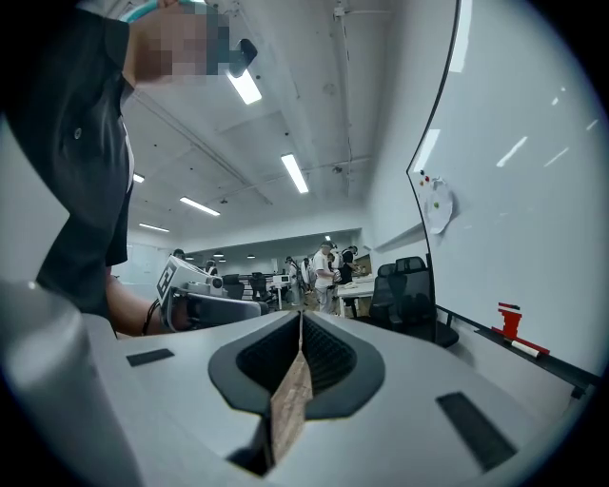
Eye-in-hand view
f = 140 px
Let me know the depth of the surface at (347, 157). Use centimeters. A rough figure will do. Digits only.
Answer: 258
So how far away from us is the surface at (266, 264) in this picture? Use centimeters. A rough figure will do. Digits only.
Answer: 485
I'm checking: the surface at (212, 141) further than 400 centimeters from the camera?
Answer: no
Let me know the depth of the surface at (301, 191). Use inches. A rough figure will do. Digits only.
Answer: 124
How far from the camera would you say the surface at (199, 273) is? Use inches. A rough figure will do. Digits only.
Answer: 8
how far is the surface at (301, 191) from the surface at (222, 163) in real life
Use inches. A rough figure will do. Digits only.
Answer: 72
